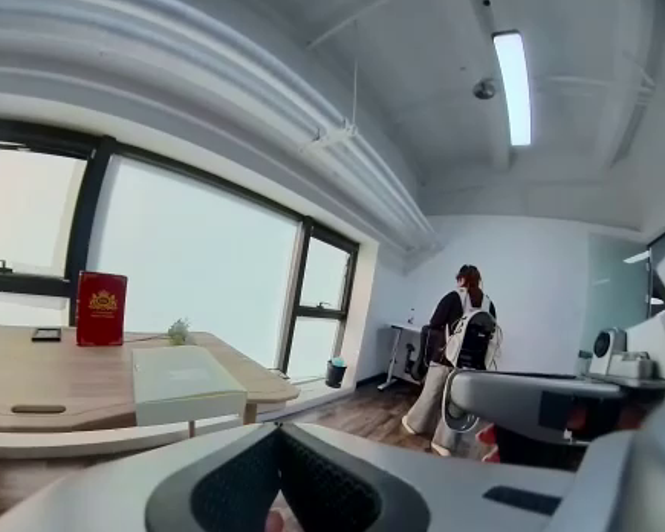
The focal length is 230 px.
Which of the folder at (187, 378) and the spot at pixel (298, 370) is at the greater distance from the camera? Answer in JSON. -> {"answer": "spot at pixel (298, 370)"}
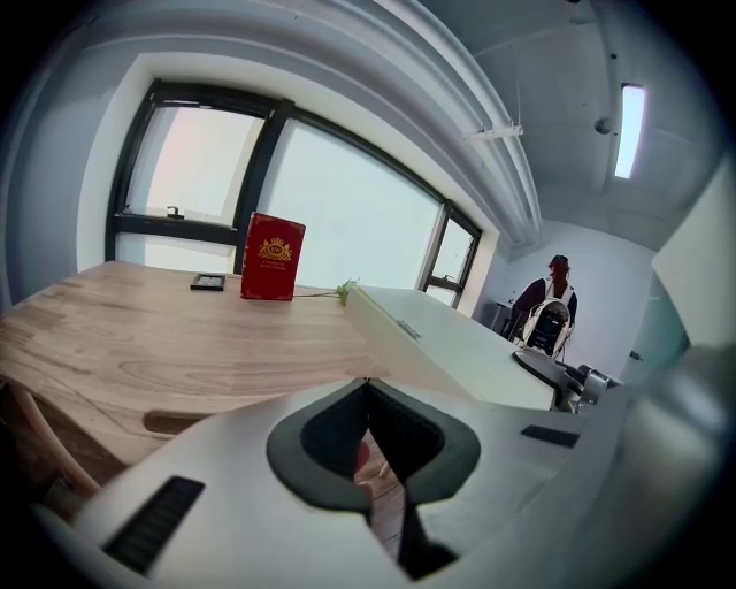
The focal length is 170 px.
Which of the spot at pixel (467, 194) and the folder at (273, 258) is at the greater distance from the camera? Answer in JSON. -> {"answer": "spot at pixel (467, 194)"}
